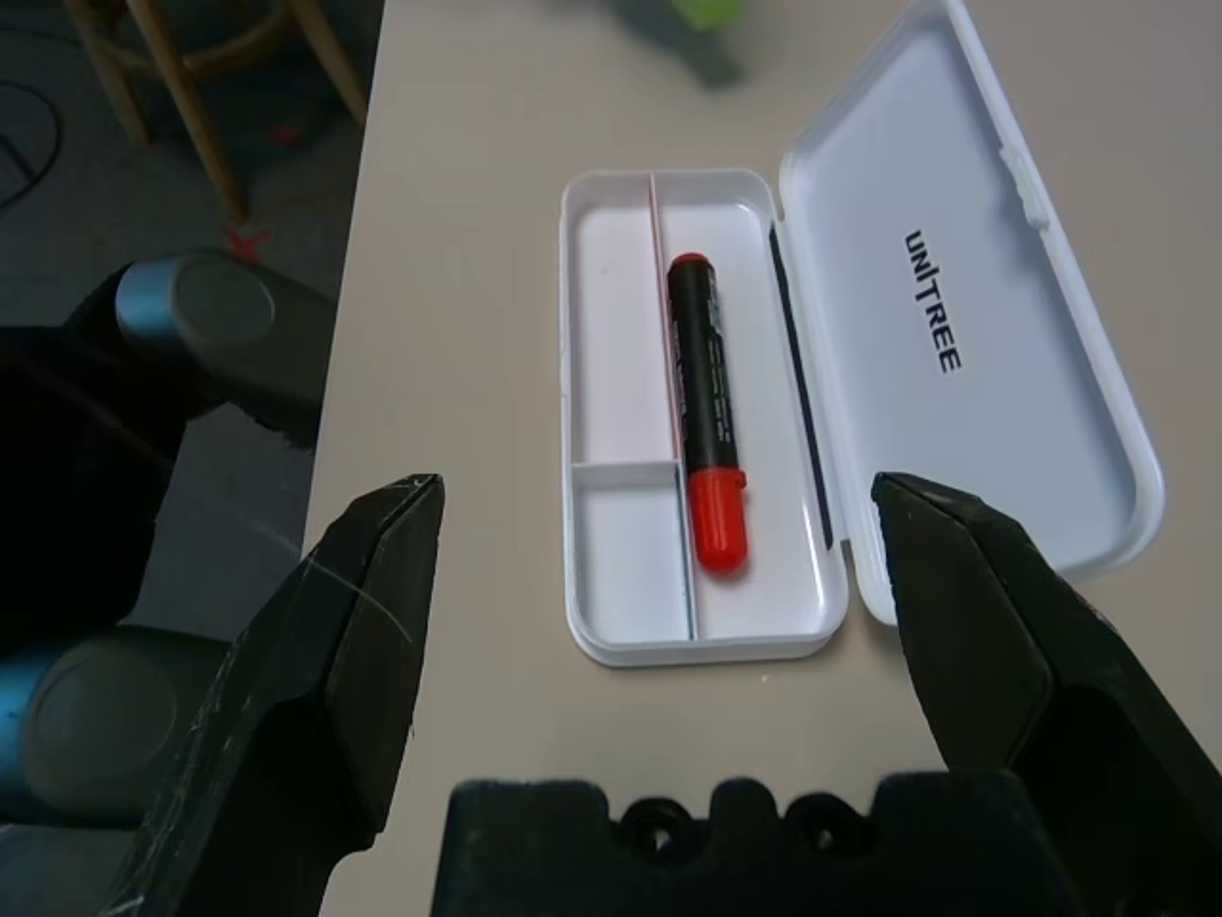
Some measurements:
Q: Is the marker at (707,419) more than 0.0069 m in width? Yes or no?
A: yes
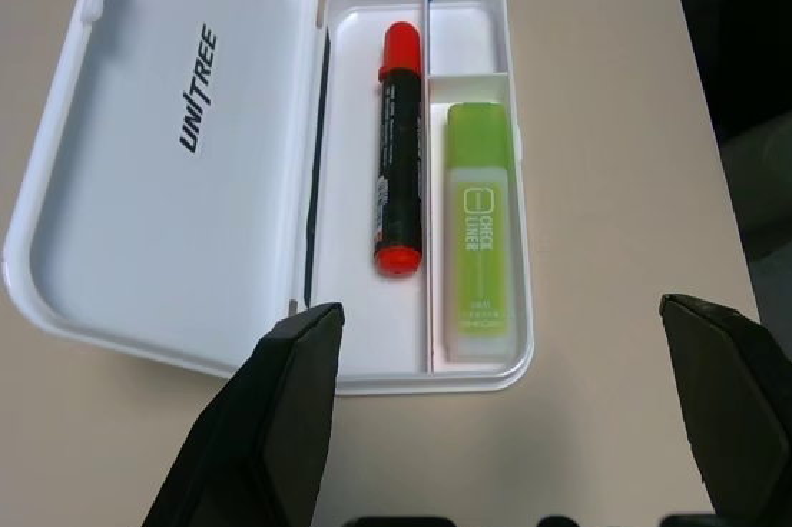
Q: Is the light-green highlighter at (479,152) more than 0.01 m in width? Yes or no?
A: yes
